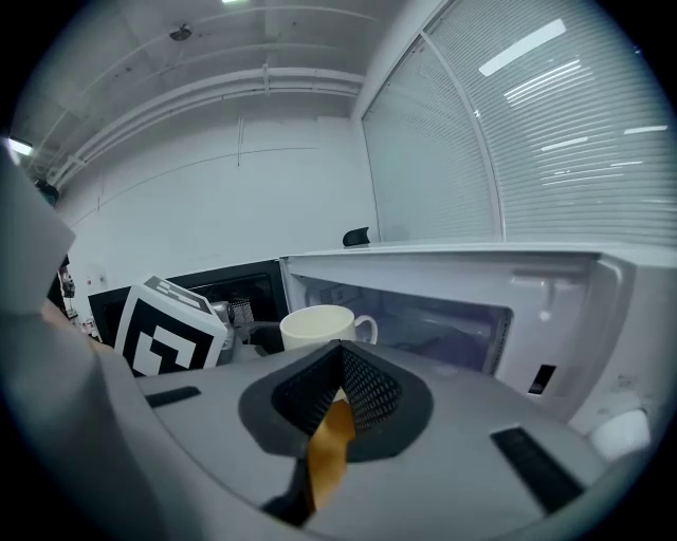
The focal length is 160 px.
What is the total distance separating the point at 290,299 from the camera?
288mm

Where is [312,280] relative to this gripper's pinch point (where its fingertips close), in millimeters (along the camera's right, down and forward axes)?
(-49, -25, 208)

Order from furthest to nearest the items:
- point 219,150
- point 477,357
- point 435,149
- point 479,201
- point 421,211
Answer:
1. point 219,150
2. point 421,211
3. point 435,149
4. point 479,201
5. point 477,357

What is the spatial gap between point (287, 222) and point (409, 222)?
1.22 metres

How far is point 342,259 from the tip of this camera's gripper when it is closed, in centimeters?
8.0

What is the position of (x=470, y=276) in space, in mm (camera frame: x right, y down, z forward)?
(75, 6, 77)

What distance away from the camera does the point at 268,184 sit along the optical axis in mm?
1561

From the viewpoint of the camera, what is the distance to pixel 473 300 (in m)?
0.08

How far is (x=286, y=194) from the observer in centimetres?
161.6

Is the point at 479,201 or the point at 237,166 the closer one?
the point at 479,201

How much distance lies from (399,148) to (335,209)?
2.977 ft

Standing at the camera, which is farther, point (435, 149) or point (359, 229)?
point (359, 229)

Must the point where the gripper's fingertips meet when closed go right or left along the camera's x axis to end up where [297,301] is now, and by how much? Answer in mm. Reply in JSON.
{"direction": "left", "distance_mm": 74}

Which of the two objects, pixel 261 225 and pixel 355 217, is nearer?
pixel 261 225

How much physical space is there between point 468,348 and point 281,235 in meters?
1.72

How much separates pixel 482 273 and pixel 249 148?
2.27 m

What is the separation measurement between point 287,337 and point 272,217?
1.71m

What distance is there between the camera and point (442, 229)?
2.922 ft

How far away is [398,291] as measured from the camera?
0.386 ft

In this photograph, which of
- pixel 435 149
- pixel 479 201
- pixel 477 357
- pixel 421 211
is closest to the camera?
pixel 477 357

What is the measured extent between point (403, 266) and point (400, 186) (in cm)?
134.0

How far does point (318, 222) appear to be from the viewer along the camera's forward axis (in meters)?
1.72

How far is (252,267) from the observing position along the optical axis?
0.809ft

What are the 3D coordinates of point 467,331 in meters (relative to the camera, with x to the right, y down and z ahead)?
(0.288, 0.147, 0.294)

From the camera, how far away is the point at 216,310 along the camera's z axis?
0.12 meters

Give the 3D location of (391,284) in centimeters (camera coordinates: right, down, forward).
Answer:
(4.0, 1.4, 12.1)

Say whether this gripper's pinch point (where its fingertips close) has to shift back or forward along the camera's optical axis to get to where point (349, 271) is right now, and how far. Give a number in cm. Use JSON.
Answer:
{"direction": "forward", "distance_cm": 4.8}
